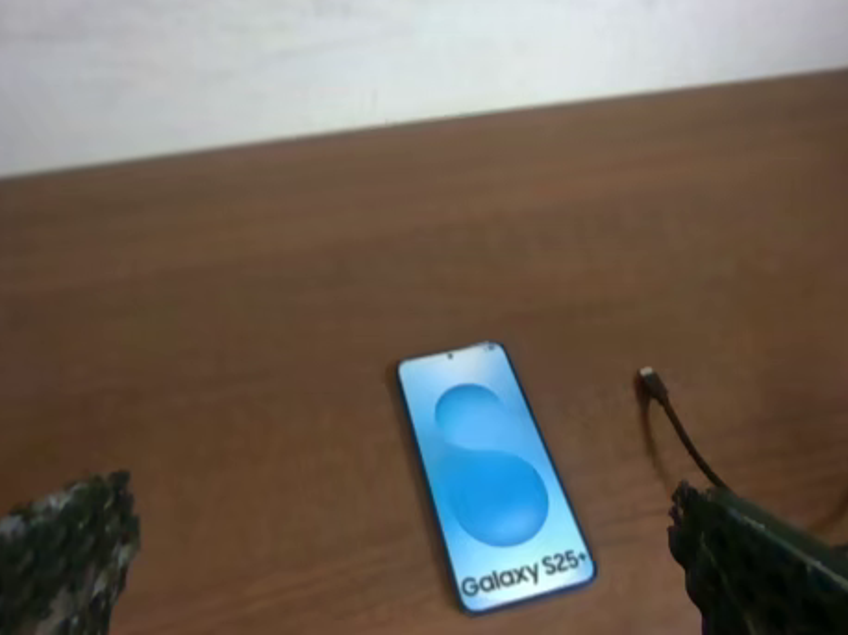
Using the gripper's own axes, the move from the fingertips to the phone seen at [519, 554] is 0.056 m right, 0.188 m down and 0.157 m forward.
